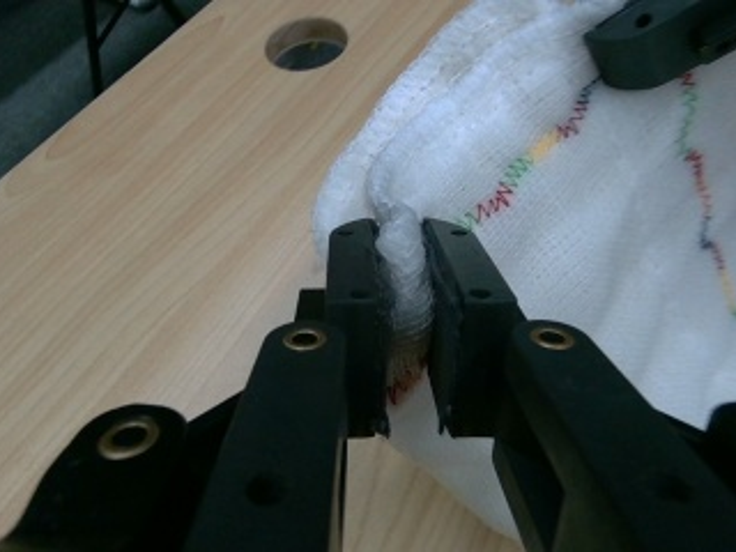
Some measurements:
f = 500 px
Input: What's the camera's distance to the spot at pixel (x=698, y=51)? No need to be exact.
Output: 100 millimetres
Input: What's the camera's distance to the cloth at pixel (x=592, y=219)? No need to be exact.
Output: 133 millimetres
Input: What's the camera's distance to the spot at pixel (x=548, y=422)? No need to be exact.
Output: 61 millimetres
